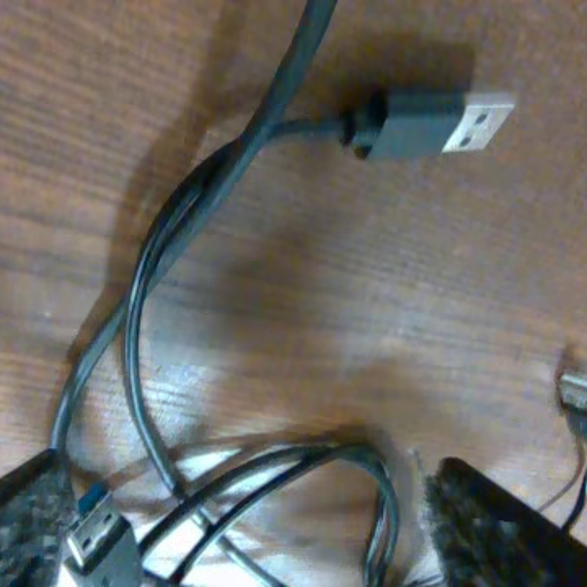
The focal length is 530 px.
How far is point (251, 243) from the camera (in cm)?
11.3
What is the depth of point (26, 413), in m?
0.116
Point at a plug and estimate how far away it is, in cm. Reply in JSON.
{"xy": [414, 123], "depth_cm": 10.1}
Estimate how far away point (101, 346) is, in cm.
11.2
